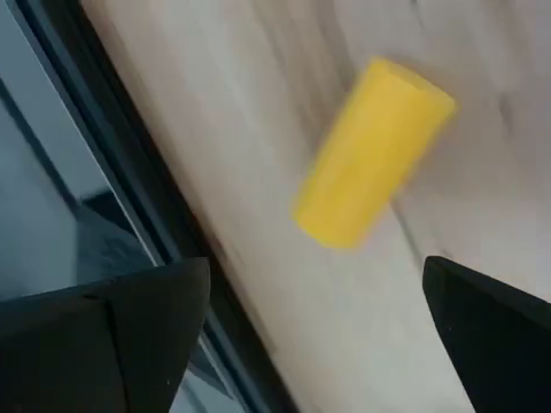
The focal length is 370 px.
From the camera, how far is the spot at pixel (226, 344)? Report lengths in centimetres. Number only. 19.6
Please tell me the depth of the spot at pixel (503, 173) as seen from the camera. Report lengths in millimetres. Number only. 124
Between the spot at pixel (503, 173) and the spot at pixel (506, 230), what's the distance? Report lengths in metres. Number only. 0.021
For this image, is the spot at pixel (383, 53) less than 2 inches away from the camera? No.
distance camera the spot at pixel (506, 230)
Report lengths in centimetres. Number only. 13.0
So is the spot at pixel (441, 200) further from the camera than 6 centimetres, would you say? Yes.
